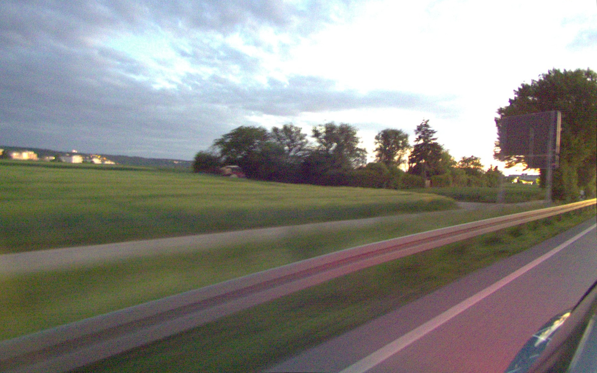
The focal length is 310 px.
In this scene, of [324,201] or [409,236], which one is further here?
[324,201]

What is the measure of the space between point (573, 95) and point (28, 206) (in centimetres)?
4259

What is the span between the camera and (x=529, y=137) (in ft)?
51.4

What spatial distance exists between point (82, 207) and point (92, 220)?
1.67 metres

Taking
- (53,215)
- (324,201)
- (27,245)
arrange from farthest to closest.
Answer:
(324,201), (53,215), (27,245)

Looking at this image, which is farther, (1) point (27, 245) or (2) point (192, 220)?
(2) point (192, 220)

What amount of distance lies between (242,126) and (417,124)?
41193 millimetres

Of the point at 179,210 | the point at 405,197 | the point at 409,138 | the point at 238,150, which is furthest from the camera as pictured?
the point at 409,138

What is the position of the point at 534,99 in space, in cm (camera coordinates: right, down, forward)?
(2095, -705, 2695)

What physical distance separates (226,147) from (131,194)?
39.2 metres

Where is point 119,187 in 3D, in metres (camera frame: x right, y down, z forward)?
(-11.69, 0.28, 20.58)

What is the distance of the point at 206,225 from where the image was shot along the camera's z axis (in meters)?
12.3

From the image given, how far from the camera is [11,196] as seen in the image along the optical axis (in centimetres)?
1394

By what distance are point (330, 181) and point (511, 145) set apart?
3289cm

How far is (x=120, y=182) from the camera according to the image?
2487 cm

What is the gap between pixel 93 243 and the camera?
9.62m

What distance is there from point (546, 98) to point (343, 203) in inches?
907

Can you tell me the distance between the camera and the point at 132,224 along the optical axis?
11.2 m

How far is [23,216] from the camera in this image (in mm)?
10066

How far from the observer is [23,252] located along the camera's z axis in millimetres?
8433

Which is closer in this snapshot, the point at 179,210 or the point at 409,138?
the point at 179,210

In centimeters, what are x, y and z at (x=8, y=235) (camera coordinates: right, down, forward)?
(-827, 147, 892)

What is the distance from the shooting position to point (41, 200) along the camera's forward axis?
1357 centimetres
